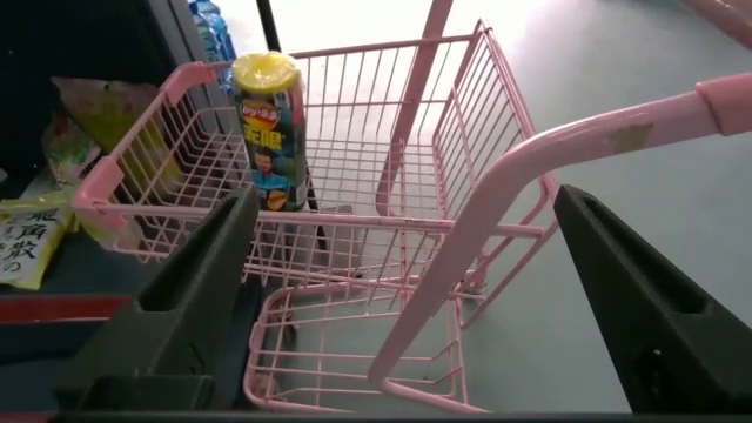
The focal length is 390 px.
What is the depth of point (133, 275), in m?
0.565
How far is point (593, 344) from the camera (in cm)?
101.9
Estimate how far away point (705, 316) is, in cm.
7.4
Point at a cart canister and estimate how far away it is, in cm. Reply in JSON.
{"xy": [267, 80], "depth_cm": 38.2}
